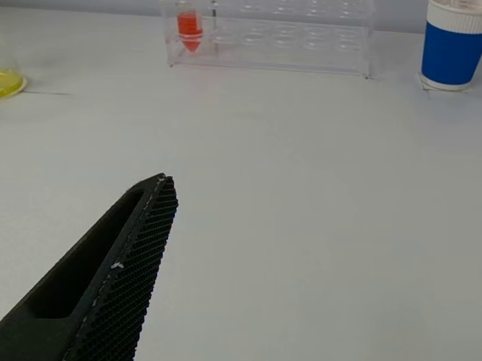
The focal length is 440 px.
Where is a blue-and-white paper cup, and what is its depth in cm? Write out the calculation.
Pixel: (457, 26)
Edge pixels: (456, 90), (464, 8)
Span in pixels = sqrt((464 - 456)^2 + (90 - 8)^2) = 82 px
Physical span ≈ 9.0 cm
Distance = focal length * physical span / span in pixels = 440 * 9.0 / 82 = 48.3 cm
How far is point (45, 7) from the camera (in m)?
0.662
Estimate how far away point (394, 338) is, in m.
0.247
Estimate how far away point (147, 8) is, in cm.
66.0
